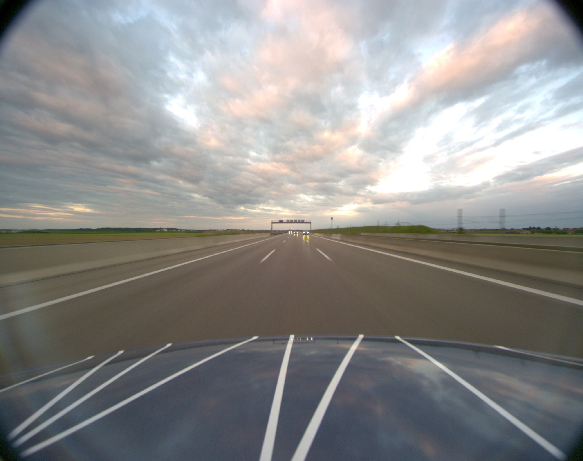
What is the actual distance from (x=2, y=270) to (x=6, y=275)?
18 cm

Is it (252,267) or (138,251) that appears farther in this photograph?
(138,251)

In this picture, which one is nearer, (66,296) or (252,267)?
(66,296)

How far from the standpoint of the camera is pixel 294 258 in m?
11.8

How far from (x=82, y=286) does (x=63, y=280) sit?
207 cm

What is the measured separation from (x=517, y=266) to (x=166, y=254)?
58.0 ft

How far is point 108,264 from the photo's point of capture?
9976 mm

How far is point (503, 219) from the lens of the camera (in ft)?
204

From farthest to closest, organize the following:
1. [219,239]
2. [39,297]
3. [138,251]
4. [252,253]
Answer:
1. [219,239]
2. [252,253]
3. [138,251]
4. [39,297]

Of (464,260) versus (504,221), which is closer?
(464,260)

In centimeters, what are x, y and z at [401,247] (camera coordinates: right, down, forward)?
(684, 92, 1282)

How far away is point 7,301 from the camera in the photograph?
534cm

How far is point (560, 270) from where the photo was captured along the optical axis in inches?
203

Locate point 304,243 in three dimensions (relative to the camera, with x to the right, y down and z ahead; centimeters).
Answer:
(138, 130, 2462)

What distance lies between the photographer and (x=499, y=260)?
6.71 meters

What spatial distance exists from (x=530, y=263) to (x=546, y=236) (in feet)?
76.5

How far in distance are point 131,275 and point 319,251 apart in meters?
11.0

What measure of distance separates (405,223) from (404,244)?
2309 inches

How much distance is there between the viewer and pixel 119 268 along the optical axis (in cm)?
1010

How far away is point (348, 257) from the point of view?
11805 mm

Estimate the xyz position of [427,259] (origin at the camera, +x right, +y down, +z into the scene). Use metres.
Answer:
(6.53, 1.29, 9.96)

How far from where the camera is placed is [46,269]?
757 cm

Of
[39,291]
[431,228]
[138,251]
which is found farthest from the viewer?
[431,228]
